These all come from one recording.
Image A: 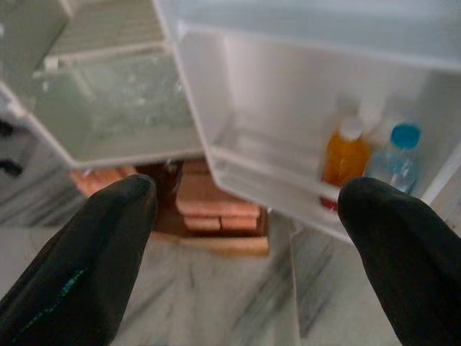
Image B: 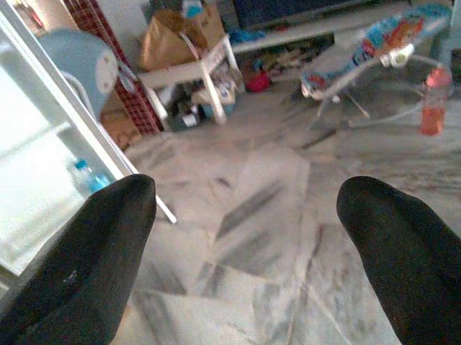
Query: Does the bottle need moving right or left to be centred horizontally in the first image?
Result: Left.
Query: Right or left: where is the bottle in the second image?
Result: Right.
